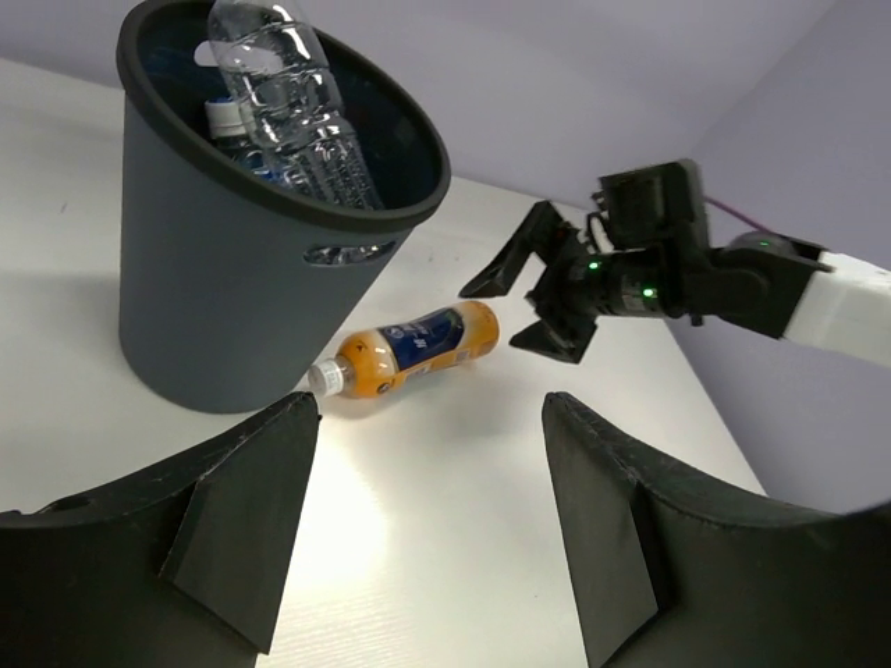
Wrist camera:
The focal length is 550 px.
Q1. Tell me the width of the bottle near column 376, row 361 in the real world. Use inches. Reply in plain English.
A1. Around 2.0 inches across.

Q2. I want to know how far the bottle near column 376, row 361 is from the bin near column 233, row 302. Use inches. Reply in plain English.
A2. Around 7.2 inches, point to point.

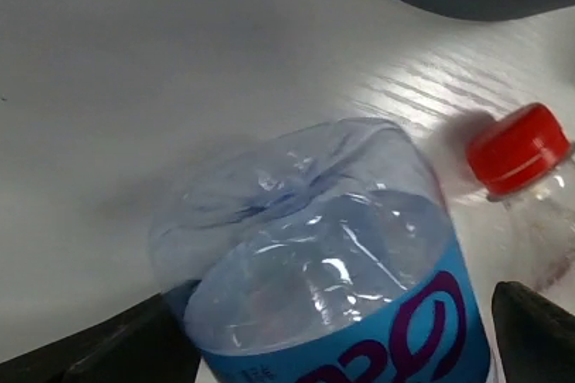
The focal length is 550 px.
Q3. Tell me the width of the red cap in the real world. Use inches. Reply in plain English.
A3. Around 1.1 inches across.

